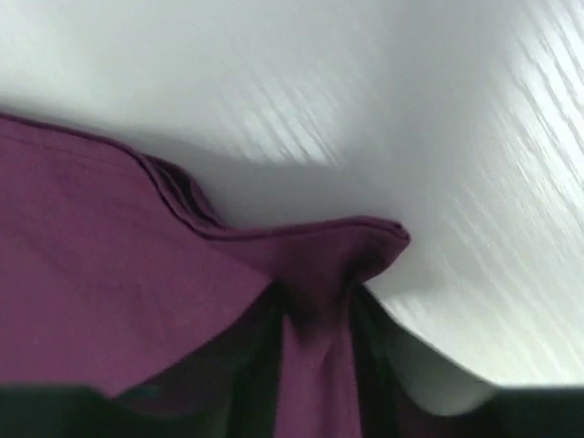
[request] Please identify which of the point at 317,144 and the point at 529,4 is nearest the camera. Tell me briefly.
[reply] The point at 529,4.
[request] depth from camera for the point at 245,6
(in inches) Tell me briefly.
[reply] The point at 245,6 sits about 4.8 in away.
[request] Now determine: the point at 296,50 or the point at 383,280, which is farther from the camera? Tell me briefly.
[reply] The point at 383,280 is the more distant one.
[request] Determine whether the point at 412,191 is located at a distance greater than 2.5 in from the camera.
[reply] yep
